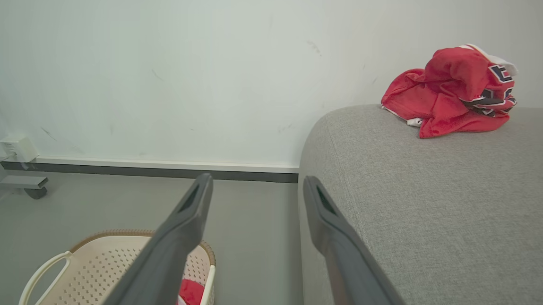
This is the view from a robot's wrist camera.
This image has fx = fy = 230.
the point at [430, 71] camera distance (inches) ... 13.4
farther from camera (the point at [314, 212] vs the point at [292, 0]) ... point at [292, 0]
d(the point at [314, 212], the point at [430, 71]) (inches) ... 14.2
measured depth of the point at [346, 264] (inches) ... 2.7
